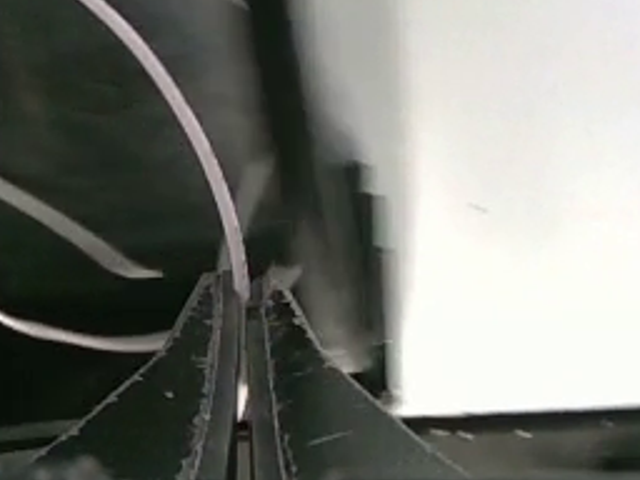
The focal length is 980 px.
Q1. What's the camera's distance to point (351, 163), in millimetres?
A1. 240 millimetres or so.

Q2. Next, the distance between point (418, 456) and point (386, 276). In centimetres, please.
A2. Best guess: 17.7 centimetres.

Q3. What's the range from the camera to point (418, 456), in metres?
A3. Depth: 0.084 metres.

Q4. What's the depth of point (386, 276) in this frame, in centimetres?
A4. Estimated at 26.1 centimetres.

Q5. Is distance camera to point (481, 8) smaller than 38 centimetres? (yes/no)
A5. yes

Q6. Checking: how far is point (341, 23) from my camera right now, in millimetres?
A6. It's roughly 223 millimetres from the lens.

